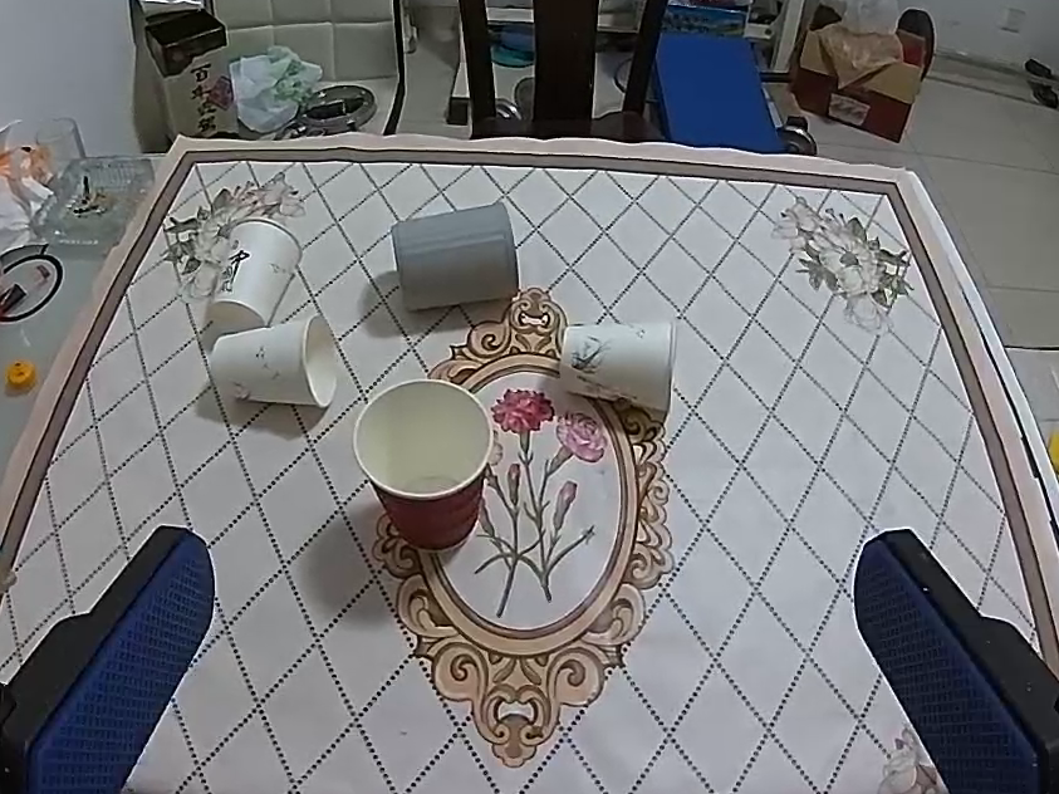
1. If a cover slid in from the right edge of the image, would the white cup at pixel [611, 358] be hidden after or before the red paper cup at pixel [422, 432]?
Before.
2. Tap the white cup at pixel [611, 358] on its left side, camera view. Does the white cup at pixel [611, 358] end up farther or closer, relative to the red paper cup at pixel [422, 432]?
Farther.
